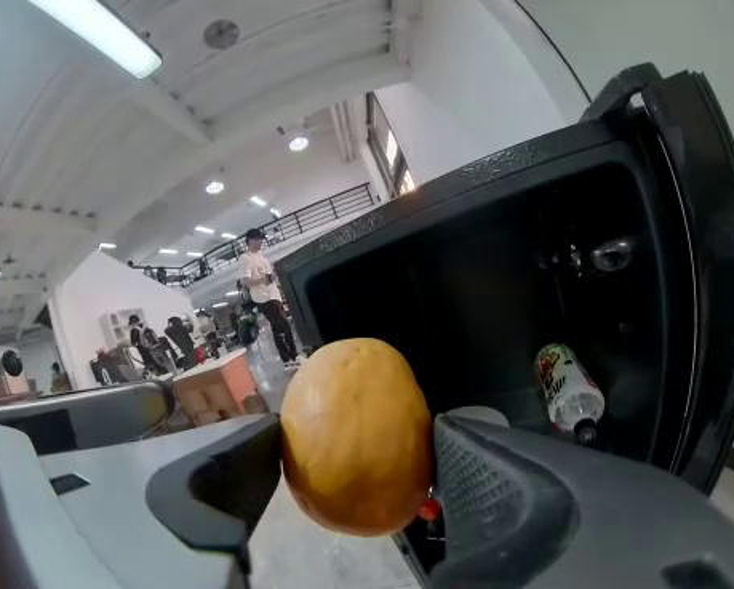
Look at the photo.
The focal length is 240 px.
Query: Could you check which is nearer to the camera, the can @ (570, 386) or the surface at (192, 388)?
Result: The can @ (570, 386) is closer.
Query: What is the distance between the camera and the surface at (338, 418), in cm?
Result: Maybe 8.2 centimetres.
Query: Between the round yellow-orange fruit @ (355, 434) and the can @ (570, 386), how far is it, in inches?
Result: I get 15.7 inches.
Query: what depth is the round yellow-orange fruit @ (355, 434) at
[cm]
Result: The depth is 8.0 centimetres.
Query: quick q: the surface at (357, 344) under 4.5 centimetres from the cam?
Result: no
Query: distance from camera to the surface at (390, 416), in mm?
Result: Approximately 86 millimetres.
